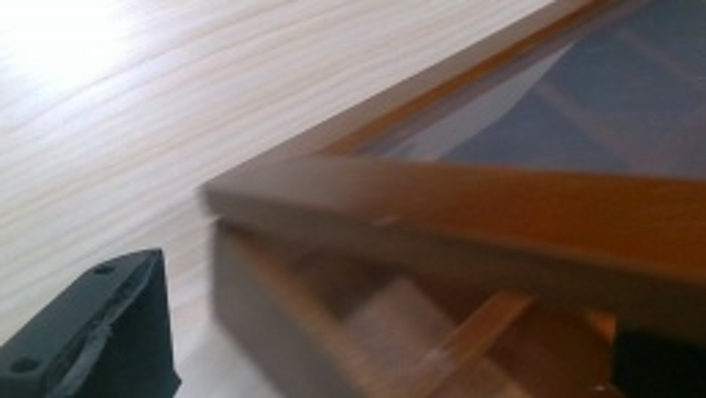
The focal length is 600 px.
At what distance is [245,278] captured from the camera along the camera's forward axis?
6.37 inches

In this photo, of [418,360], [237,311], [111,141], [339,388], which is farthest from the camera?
[111,141]

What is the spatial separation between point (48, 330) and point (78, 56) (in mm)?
224

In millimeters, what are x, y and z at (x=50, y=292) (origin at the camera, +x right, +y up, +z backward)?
(-99, -31, -190)

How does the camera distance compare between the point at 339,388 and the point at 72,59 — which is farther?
the point at 72,59

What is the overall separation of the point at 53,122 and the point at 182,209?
6.6cm

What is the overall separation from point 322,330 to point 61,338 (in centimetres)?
8.7

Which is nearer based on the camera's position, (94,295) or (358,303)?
(94,295)

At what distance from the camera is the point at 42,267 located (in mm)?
194

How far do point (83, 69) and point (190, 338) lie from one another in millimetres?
135

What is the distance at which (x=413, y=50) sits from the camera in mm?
309

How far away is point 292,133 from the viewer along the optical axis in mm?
256

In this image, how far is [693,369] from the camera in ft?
0.256

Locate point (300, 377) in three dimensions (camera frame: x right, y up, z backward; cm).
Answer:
(-1.5, -5.0, -16.3)

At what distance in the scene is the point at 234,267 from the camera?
0.543 feet

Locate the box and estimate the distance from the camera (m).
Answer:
(358,380), 0.138 m

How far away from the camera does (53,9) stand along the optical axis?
0.274 m

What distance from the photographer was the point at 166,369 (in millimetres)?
83
